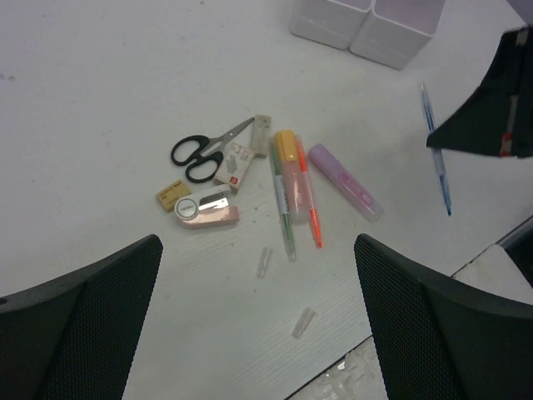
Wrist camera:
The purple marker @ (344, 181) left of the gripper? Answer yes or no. No
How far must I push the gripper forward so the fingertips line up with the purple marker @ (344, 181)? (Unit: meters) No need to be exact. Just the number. 0.20
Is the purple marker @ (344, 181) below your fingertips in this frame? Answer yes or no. No
